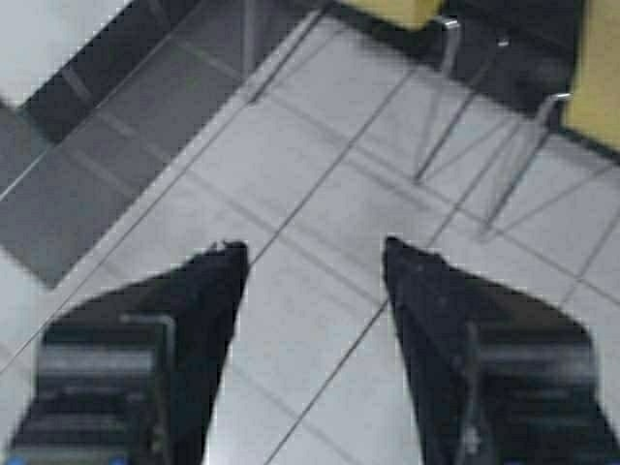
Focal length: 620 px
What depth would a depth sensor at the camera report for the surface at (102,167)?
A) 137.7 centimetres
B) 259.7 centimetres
A) 137.7 centimetres

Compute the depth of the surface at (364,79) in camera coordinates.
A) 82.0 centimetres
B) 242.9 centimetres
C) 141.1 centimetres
C) 141.1 centimetres

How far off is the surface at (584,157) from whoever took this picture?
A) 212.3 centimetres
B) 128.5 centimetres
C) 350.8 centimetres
B) 128.5 centimetres

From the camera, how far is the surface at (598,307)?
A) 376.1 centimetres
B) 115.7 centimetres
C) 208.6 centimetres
B) 115.7 centimetres

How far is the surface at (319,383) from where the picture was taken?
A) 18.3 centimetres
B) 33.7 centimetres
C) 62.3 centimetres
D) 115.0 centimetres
D) 115.0 centimetres

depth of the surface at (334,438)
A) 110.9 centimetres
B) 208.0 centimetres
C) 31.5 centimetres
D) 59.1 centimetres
A) 110.9 centimetres

